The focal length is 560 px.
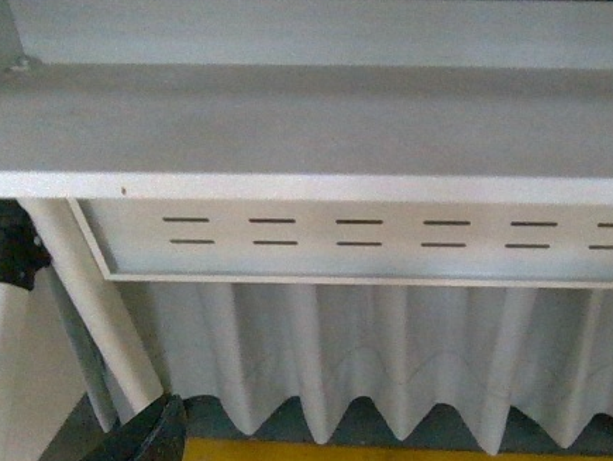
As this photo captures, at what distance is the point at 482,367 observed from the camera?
2.311 ft

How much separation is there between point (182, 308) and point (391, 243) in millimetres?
319

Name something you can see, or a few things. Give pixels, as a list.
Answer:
- grey shelf (367, 130)

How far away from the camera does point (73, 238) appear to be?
22.09 inches

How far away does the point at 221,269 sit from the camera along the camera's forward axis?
59.2 cm

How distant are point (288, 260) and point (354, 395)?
0.282 meters

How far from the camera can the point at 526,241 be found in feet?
2.076

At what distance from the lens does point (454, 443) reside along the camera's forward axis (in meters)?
0.792

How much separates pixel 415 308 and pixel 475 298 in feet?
0.255

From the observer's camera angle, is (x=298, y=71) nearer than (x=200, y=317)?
Yes

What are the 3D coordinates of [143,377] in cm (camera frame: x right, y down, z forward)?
(-18.9, 17.0, 65.5)

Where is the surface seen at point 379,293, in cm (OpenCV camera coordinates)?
(8.8, 7.7, 67.0)

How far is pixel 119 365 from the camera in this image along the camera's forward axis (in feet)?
2.063

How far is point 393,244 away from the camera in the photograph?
21.67 inches

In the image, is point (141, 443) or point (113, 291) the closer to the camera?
point (141, 443)

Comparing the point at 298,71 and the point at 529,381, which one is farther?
the point at 529,381

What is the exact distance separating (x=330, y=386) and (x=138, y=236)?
1.075 ft

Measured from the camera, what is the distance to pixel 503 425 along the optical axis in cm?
70.4
